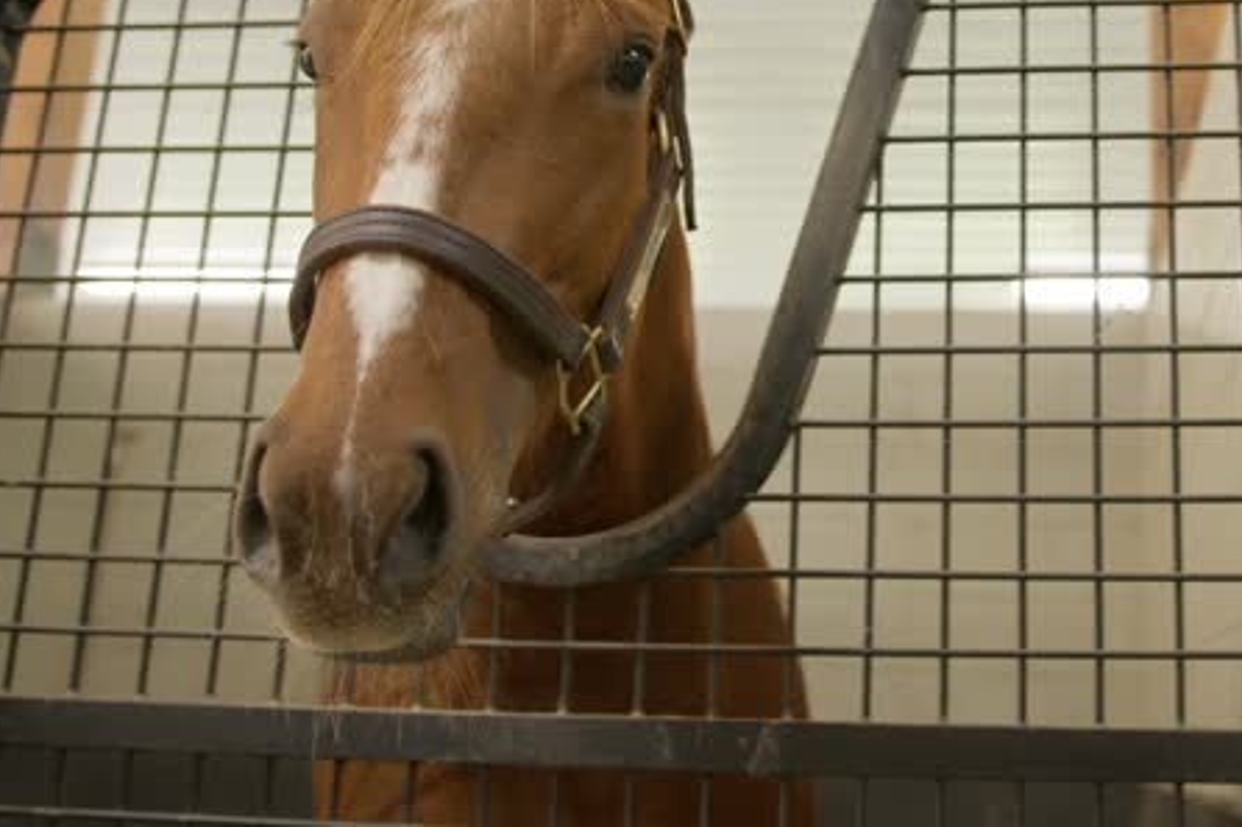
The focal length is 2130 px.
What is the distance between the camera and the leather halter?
Approximately 1.27 metres
